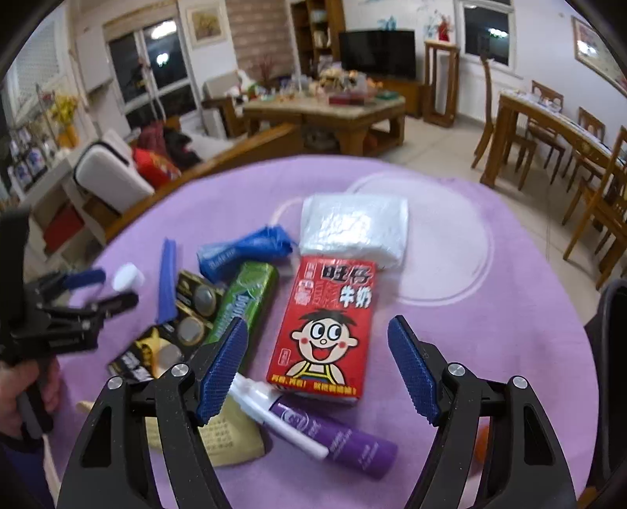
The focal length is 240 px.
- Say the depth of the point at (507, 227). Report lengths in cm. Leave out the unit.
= 19.0
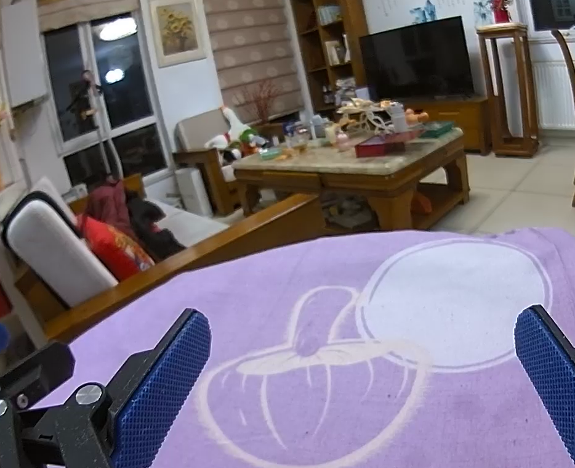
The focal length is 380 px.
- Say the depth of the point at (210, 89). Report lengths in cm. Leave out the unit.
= 360.0
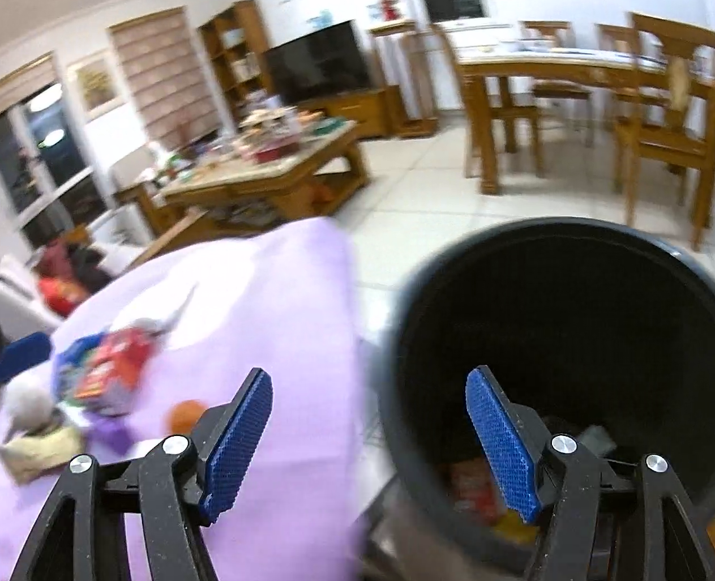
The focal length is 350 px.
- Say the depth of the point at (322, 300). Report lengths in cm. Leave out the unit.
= 30.0
